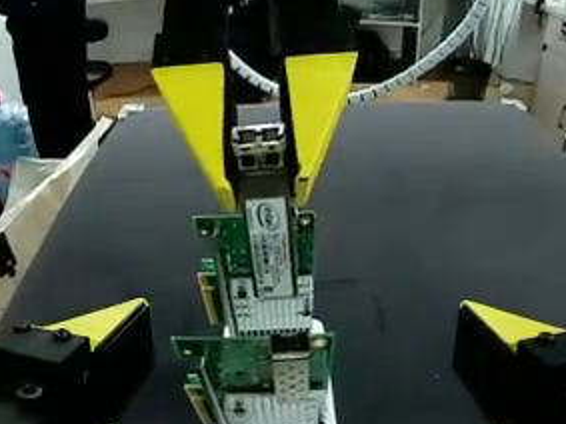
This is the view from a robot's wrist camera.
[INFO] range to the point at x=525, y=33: 1.89 m
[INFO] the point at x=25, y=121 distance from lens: 1.60 m
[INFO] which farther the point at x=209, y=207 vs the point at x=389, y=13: the point at x=389, y=13
